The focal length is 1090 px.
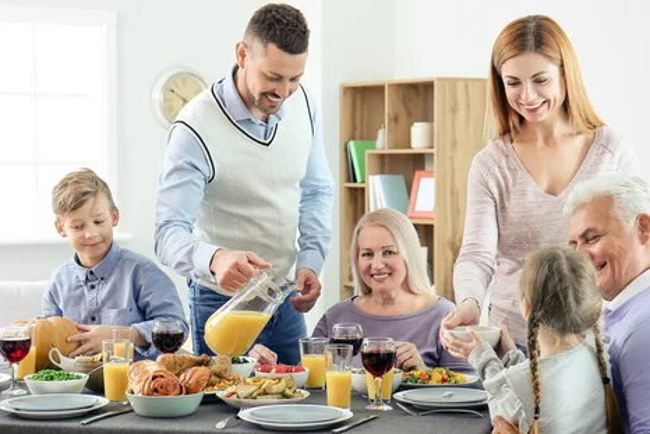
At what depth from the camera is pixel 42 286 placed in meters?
4.53

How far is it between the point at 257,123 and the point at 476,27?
3.25 meters

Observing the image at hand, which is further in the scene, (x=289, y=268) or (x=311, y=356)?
(x=289, y=268)

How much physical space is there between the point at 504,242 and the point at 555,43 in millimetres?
501

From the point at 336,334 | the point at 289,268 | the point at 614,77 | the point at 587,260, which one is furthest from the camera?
the point at 614,77

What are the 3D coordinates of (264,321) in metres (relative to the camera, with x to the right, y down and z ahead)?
(-0.13, 0.22, 2.33)

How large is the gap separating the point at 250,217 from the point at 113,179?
358 centimetres

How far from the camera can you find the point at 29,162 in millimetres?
6277

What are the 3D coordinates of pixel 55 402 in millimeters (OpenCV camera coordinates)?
(-550, 378, 2228)

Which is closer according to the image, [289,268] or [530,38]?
[530,38]

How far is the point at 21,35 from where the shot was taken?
618 cm

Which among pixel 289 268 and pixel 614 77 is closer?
pixel 289 268

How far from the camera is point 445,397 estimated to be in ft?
7.47

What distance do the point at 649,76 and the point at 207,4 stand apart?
9.24 ft

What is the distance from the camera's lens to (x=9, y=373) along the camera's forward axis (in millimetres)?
2701

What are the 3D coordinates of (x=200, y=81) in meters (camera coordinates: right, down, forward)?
(-0.75, -0.82, 6.60)

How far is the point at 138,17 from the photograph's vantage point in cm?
643

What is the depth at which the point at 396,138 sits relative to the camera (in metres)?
6.11

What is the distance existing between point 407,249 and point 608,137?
718 millimetres

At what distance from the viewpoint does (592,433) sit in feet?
6.56

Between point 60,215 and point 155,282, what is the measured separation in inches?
12.9

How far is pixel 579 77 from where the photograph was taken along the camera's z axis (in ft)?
8.68

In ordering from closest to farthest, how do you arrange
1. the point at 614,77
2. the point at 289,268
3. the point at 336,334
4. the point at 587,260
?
the point at 587,260 < the point at 336,334 < the point at 289,268 < the point at 614,77
